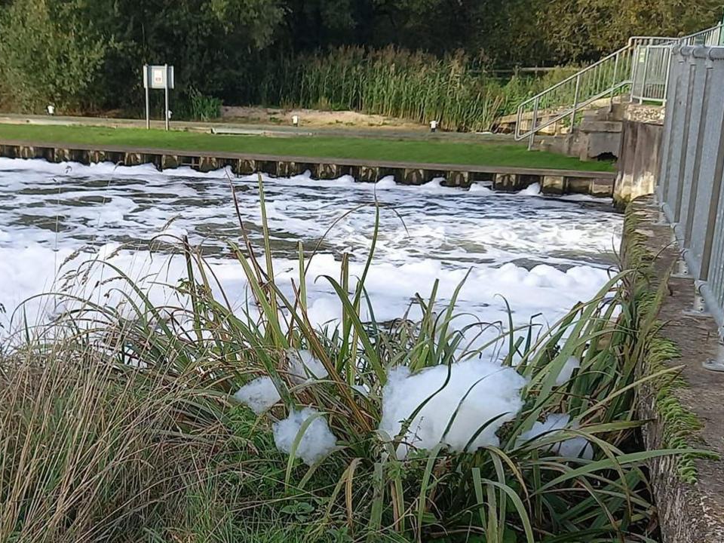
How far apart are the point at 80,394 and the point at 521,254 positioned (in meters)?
6.98

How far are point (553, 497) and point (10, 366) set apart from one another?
5.64ft

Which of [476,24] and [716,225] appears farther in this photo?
[476,24]

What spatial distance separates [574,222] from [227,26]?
1216 centimetres

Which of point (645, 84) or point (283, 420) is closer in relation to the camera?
point (283, 420)

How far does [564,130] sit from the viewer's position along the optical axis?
15.5 meters

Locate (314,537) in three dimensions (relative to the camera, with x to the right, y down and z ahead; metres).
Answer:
(-0.12, 0.66, 2.16)

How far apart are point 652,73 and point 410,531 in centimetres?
1135

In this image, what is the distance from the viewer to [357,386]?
2842mm

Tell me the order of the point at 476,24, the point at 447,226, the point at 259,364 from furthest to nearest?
1. the point at 476,24
2. the point at 447,226
3. the point at 259,364

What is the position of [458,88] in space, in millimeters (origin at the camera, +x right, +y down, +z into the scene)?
(2138, -4034, 18933)

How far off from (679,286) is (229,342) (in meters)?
1.54

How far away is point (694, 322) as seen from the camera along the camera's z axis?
8.37 ft

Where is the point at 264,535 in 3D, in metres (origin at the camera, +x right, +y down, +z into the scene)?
(-0.25, 0.67, 2.21)

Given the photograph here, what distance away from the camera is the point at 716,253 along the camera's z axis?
2.47m

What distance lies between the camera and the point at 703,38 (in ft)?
50.1

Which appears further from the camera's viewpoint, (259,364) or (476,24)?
(476,24)

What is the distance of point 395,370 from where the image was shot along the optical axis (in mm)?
2518

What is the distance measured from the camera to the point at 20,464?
208 centimetres

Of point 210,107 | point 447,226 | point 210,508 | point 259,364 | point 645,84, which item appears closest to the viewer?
point 210,508

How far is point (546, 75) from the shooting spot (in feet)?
68.4

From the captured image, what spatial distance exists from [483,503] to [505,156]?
11.8m

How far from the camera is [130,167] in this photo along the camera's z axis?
1362 centimetres
